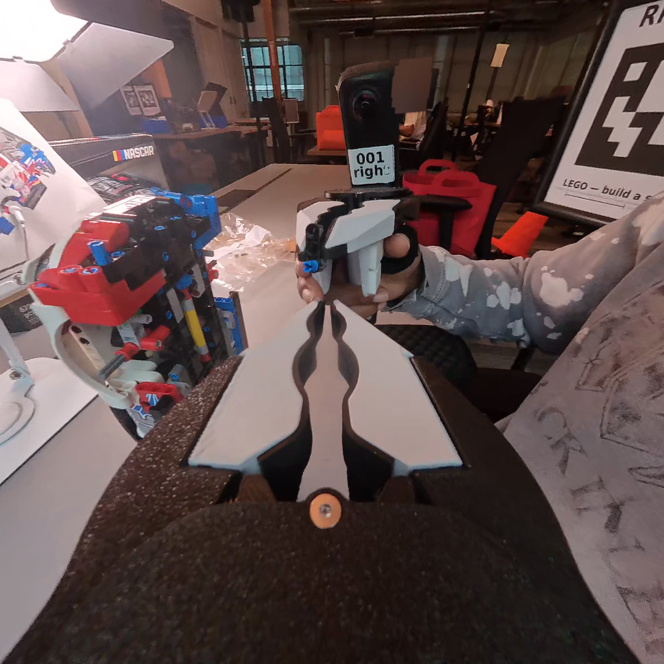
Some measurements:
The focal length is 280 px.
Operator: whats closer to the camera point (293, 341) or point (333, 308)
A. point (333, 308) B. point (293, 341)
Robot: B.
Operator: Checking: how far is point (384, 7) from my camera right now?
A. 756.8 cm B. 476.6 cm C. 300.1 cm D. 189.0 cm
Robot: B.
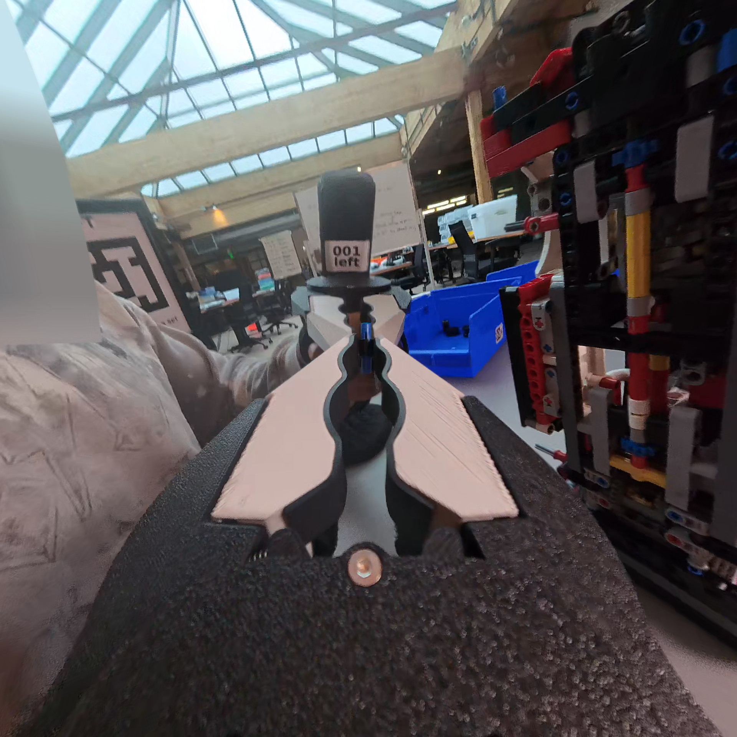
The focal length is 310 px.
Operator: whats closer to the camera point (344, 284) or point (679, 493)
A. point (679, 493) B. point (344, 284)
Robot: A.
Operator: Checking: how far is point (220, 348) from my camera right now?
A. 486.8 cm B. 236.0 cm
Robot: A.
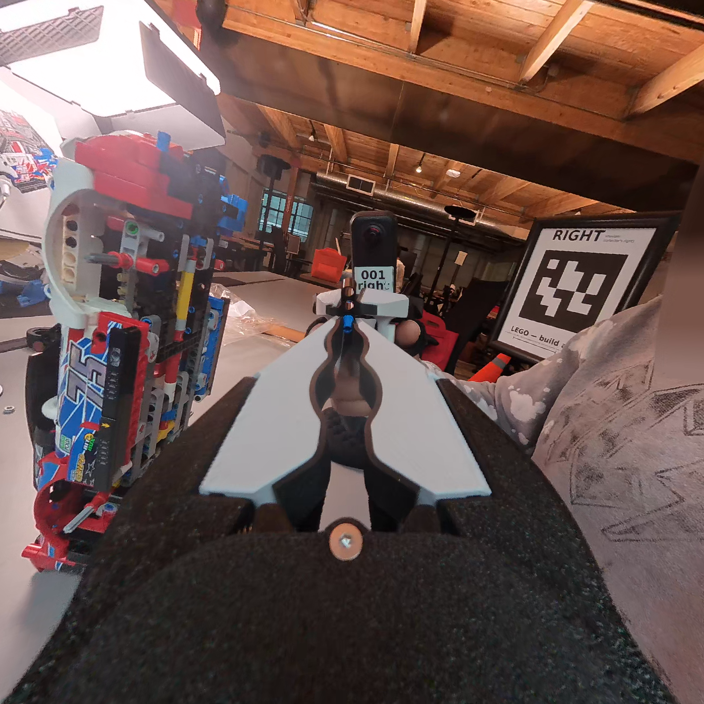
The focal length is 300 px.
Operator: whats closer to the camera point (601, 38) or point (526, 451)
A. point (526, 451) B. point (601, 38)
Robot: A.
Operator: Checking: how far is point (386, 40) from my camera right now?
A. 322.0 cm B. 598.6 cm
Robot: A.
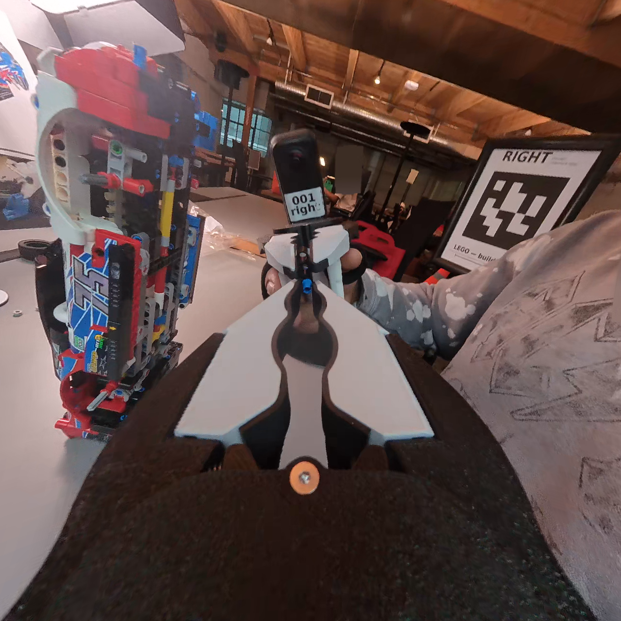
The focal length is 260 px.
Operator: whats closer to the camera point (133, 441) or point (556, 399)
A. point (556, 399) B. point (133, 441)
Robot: B.
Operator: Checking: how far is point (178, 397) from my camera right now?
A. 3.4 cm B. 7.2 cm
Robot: B.
